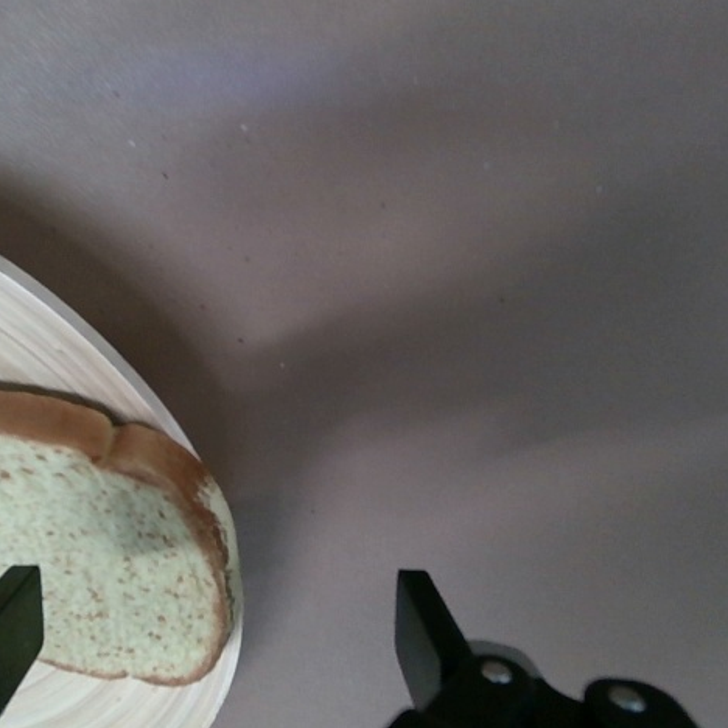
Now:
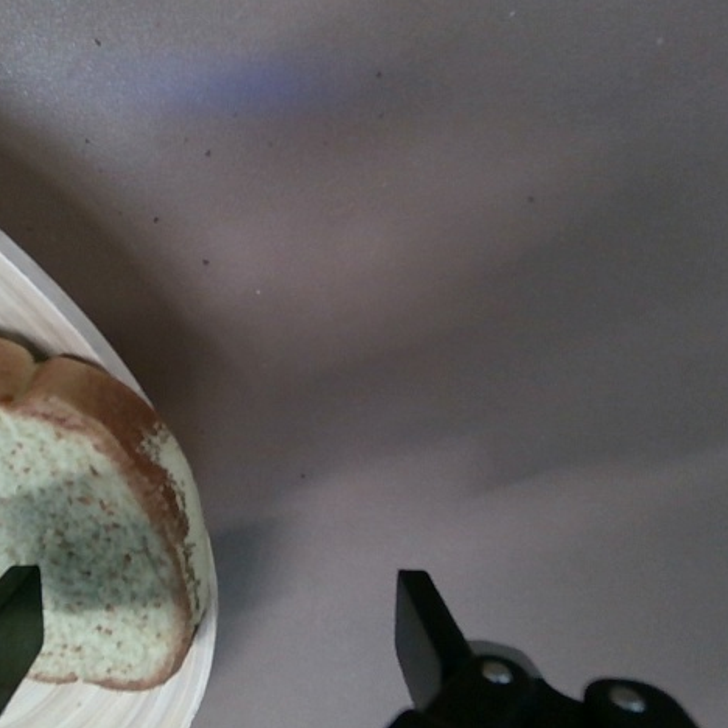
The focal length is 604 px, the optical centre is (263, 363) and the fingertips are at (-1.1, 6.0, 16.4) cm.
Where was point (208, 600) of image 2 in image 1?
[238, 612]
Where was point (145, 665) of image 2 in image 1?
[185, 664]
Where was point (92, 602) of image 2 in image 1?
[147, 614]
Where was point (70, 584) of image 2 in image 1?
[131, 598]
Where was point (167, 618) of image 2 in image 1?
[207, 627]
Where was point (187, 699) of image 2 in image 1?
[213, 695]
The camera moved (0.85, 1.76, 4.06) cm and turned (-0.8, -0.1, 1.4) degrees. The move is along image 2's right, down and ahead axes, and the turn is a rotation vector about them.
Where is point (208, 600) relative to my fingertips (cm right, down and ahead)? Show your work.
Same point in image 1: (238, 612)
Lens distortion: small
Without the rotation = (238, 612) rotated by (0.8, 0.1, -1.4) degrees = (245, 603)
Parallax in x = 245 - 208 = 37 px
Pixels from centre = 245 - 263 = -18 px
Depth = (focal length · move right - pixels from centre · move ahead) / parallax = (604 · 0.85 - (-18) · 4.06) / 37 = (513.4 - (-73.08)) / 37 = 586.48 / 37 = 15.9 cm
Right of the camera = (x - centre x) · depth / focal length = (208 - 263) · 15.9 / 604 = -1.4 cm
Down from the camera = (y - centre y) · depth / focal length = (600 - 363) · 15.9 / 604 = 6.2 cm
Offset = (right, down, depth) - fingertips = (-1.4, 6.2, 15.9) - (-1.1, 6.0, 16.4) = (-0.3, 0.2, -0.5) cm
Between the fingers? yes
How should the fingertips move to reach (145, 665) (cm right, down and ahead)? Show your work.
Same point in image 1: (185, 664)
Lens distortion: small
Without the rotation = (185, 664) rotated by (0.8, 0.1, -1.4) degrees = (194, 655)
Parallax in x = 194 - 145 = 49 px
Pixels from centre = 194 - 263 = -69 px
Depth = (focal length · move right - pixels from centre · move ahead) / parallax = (604 · 0.85 - (-69) · 4.06) / 49 = (513.4 - (-280.14)) / 49 = 793.54 / 49 = 16.2 cm
Right of the camera = (x - centre x) · depth / focal length = (145 - 263) · 16.2 / 604 = -3.2 cm
Down from the camera = (y - centre y) · depth / focal length = (665 - 363) · 16.2 / 604 = 8.1 cm
Offset = (right, down, depth) - fingertips = (-3.2, 8.1, 16.2) - (-1.1, 6.0, 16.4) = (-2.1, 2.1, -0.2) cm
Between the fingers? no
